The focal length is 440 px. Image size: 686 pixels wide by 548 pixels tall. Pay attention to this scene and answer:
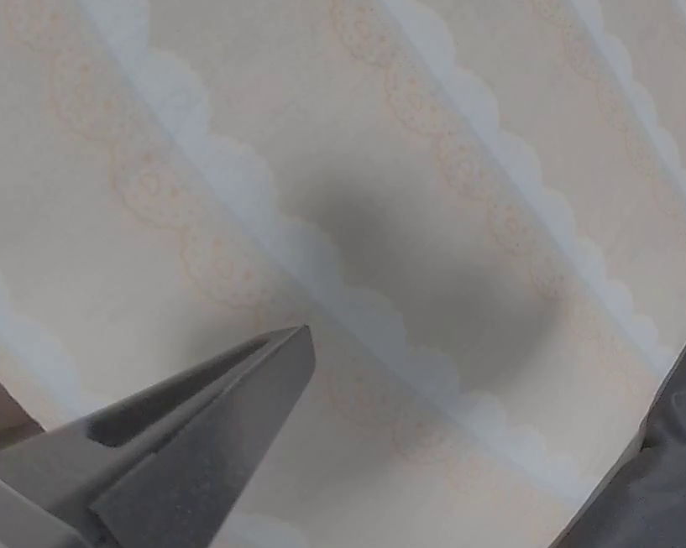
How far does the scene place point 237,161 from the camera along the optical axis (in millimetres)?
124

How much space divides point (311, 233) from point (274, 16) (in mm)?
64

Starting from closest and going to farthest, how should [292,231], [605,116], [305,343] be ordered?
[305,343] < [292,231] < [605,116]

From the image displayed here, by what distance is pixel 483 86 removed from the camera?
0.451ft

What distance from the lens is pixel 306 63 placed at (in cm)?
12.2

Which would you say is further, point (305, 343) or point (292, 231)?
point (292, 231)

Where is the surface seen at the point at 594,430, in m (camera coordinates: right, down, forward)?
(0.105, 0.078, 0.179)

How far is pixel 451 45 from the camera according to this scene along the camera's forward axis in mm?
132

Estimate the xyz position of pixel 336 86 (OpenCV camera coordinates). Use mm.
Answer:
(-4, -55, 126)

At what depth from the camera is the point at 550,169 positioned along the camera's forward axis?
5.92 inches

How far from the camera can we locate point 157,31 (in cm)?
11.1

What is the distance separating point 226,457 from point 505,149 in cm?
12.5

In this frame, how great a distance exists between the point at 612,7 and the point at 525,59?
0.065m

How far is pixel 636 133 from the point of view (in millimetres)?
160

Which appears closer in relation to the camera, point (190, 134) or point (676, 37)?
point (190, 134)

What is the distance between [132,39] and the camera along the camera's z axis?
0.360 feet

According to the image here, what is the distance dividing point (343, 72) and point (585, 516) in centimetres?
21.7

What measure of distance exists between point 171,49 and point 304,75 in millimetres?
38

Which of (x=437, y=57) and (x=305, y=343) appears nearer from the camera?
(x=305, y=343)

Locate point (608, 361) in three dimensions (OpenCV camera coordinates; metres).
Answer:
(0.112, 0.046, 0.175)

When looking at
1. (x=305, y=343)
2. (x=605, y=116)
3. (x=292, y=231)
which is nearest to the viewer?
(x=305, y=343)

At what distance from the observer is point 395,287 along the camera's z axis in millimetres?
143

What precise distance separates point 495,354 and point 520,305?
0.020 meters
